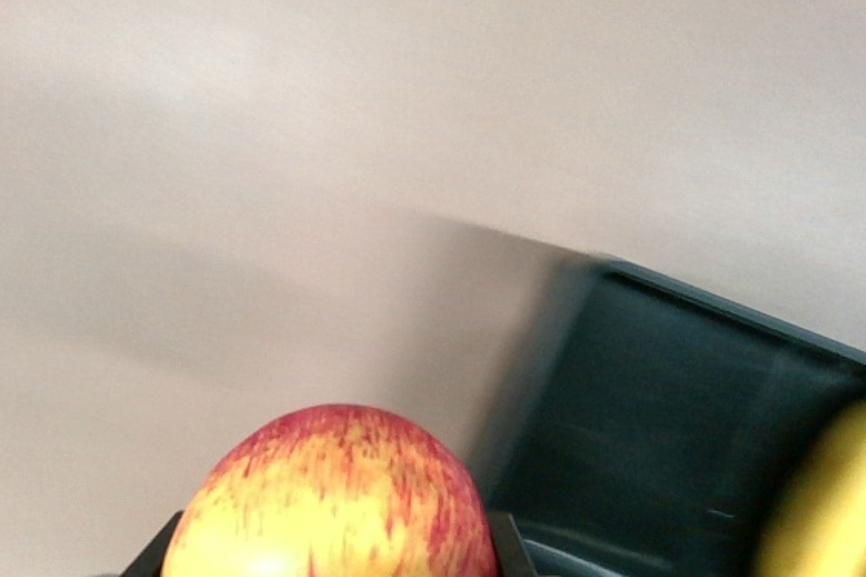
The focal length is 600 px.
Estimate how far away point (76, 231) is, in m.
0.359
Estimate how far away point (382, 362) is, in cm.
35.4
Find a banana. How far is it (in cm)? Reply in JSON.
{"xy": [809, 566], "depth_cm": 30.8}
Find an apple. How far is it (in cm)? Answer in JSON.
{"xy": [331, 563], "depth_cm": 10.2}
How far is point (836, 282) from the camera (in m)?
0.307
